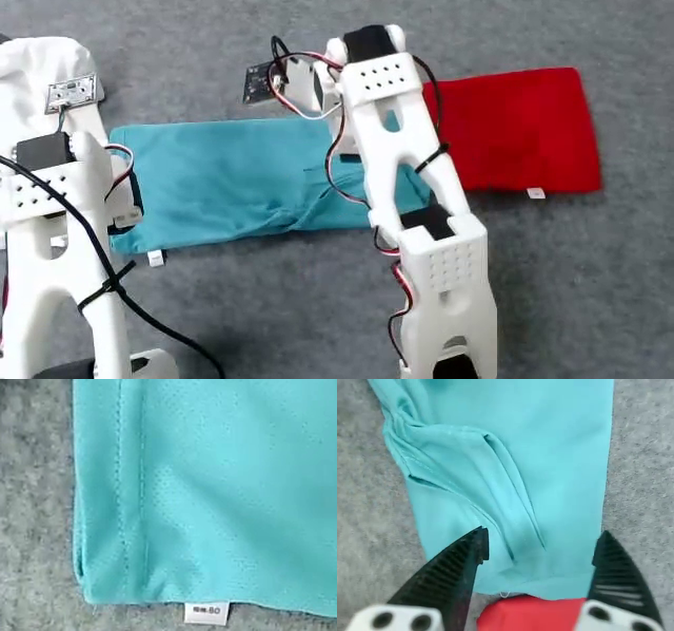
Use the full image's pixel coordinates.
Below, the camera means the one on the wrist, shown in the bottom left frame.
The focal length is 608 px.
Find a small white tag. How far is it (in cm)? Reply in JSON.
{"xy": [208, 614], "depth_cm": 20.0}
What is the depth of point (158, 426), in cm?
17.9
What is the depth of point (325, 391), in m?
0.17
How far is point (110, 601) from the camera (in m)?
0.19
